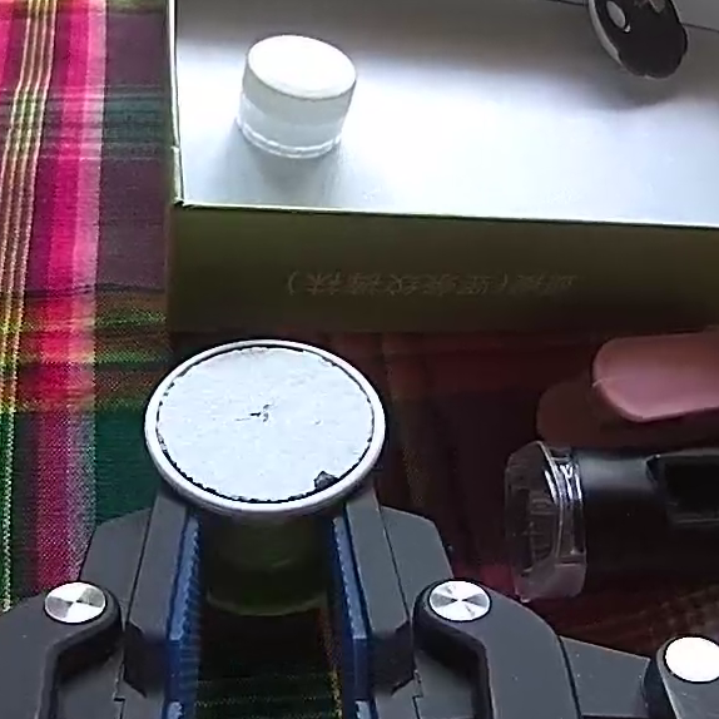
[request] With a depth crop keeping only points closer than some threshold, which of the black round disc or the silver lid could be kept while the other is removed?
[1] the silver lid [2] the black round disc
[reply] [1] the silver lid
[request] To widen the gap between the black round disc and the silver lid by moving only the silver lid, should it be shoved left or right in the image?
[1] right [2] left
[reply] [2] left
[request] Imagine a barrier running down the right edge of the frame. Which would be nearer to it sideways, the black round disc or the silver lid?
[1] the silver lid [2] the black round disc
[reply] [2] the black round disc
